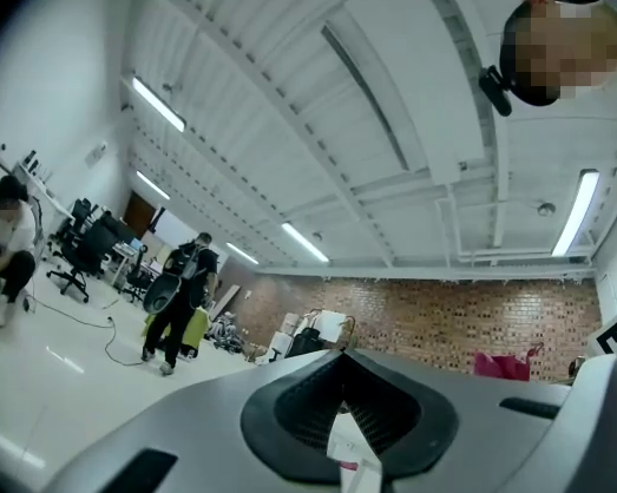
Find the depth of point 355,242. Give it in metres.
3.32 metres
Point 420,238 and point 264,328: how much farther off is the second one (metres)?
2.07 metres
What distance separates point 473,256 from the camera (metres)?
1.83 metres
